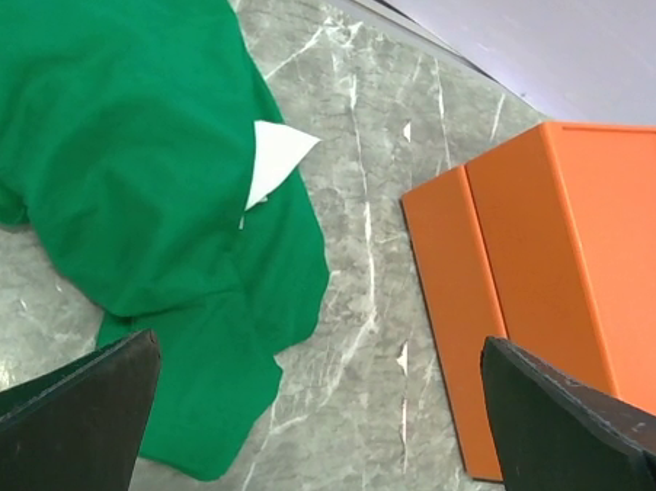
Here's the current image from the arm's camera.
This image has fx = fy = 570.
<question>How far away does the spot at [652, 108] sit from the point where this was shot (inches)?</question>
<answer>I'd say 24.6 in.</answer>
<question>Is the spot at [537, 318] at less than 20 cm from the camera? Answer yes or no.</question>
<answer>no</answer>
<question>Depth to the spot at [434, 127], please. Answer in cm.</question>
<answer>Roughly 51.8 cm from the viewpoint.</answer>
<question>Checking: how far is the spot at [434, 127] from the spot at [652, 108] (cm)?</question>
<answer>28.7 cm or so.</answer>
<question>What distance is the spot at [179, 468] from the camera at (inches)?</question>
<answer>Around 11.8 in.</answer>
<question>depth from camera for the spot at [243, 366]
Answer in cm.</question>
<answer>It's about 32.1 cm away.</answer>
